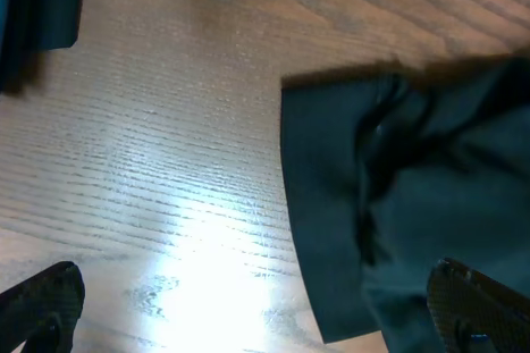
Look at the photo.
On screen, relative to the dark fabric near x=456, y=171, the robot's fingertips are lower.
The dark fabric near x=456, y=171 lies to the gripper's right.
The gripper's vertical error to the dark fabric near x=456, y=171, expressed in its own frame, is 0.037 metres down.
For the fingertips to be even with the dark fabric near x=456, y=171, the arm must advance 0.121 metres.
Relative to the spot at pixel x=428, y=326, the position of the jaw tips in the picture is higher.
